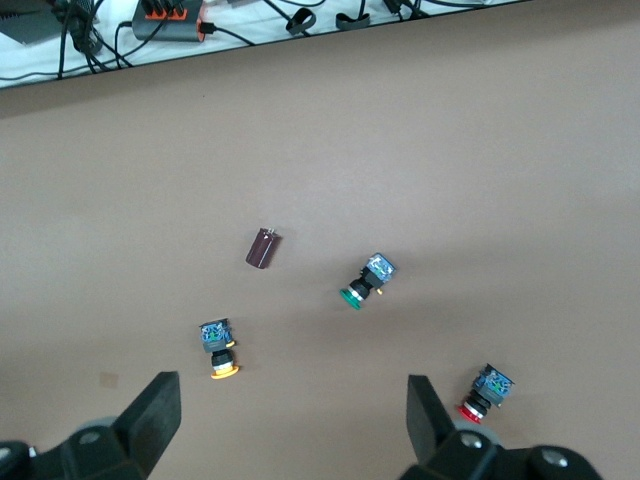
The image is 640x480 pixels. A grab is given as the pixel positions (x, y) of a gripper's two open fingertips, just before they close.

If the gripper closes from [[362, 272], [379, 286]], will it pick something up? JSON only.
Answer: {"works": false, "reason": "too_narrow"}

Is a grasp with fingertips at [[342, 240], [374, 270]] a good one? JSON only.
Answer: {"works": false, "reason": "finger_hits_object"}

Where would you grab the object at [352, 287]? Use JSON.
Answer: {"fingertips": [[353, 266], [386, 295]]}

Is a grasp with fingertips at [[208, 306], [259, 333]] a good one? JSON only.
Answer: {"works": false, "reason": "slips"}

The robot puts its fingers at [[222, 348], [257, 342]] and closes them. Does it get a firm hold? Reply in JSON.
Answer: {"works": false, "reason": "finger_hits_object"}

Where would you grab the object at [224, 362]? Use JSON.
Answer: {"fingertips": [[196, 332], [246, 358]]}

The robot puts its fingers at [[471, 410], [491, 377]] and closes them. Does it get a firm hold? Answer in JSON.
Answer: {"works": false, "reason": "too_narrow"}

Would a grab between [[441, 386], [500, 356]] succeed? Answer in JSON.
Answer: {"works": false, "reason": "slips"}

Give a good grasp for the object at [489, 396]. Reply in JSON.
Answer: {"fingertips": [[467, 422], [501, 368]]}

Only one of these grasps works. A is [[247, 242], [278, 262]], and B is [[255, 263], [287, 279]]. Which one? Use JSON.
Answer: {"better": "A", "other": "finger_hits_object"}

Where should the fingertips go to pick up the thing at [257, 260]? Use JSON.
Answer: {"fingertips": [[249, 239], [280, 255]]}

